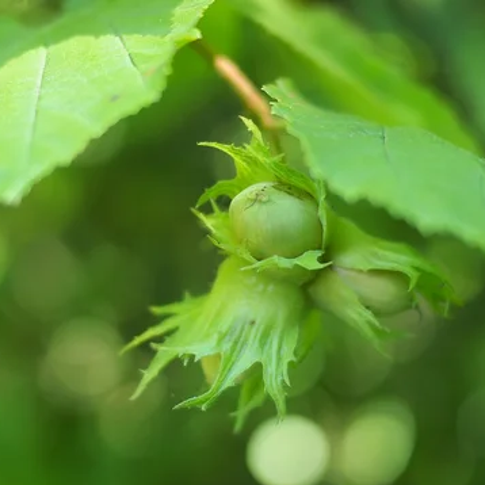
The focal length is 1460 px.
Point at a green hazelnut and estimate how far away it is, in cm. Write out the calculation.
Location: (275, 221)
Edges: (230, 209), (321, 235)
Apparent size = √((321 - 230)² + (235 - 209)²) = 95 px
True size ≈ 1.5 cm
Depth = focal length × true size / apparent size = 1460 × 1.5 / 95 = 23.1 cm
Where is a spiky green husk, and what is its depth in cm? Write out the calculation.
Location: (235, 336)
Edges: (144, 371), (306, 313)
Apparent size = √((306 - 144)² + (371 - 313)²) = 172 px
True size ≈ 2.8 cm
Depth = focal length × true size / apparent size = 1460 × 2.8 / 172 = 23.8 cm
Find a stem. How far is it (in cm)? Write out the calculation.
Location: (243, 90)
Edges: (201, 39), (279, 146)
Apparent size = √((279 - 201)² + (146 - 39)²) = 132 px
True size ≈ 2.5 cm
Depth = focal length × true size / apparent size = 1460 × 2.5 / 132 = 27.7 cm
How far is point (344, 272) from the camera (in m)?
0.24
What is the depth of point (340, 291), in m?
0.24
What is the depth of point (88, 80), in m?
0.22
